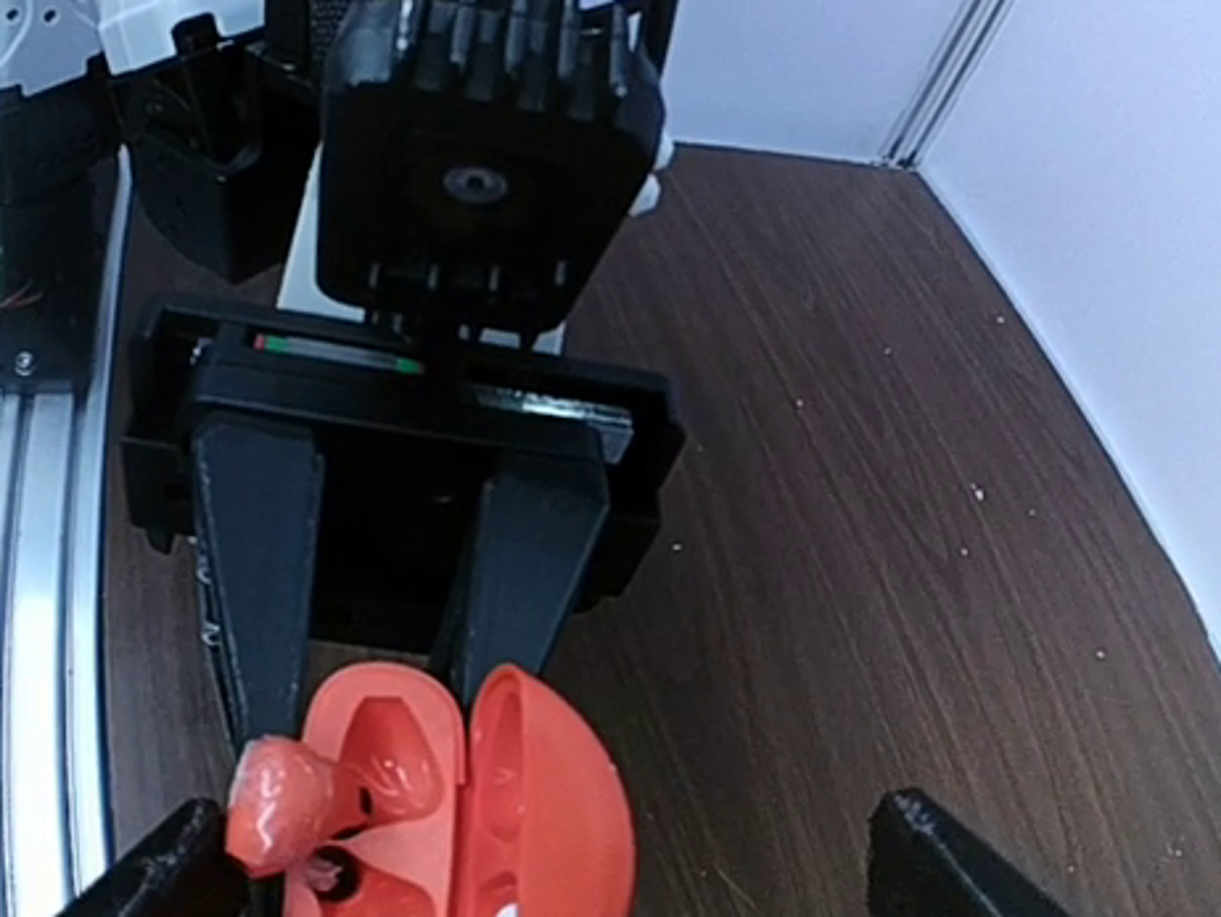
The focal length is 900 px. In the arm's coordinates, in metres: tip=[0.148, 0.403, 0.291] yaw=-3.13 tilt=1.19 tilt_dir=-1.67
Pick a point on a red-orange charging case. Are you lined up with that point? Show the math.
Red-orange charging case: at (490, 868)
Going straight down, the gripper lands at: (555, 855)
Error right in the picture ≈ -0.006 m
Error up in the picture ≈ 0.000 m
Picture right, in the arm's axes = (cos(yaw), sin(yaw)) = (cos(-3.13), sin(-3.13)) = (-1.000, -0.012)
Picture up, in the arm's axes = (-sin(yaw), cos(yaw)) = (0.012, -1.000)
Move = error right × picture right + error up × picture up = -0.006 × (-1.000, -0.012) + 0.000 × (0.012, -1.000) = (0.006, 0.000) m
New position = tip + move = (0.148, 0.403) + (0.006, 0.000) = (0.154, 0.403) m
Distance to move = √(0.006² + 0.000²) = 0.006 m
Lined up (within 0.02 m)? 0.006 < 0.02, so yes
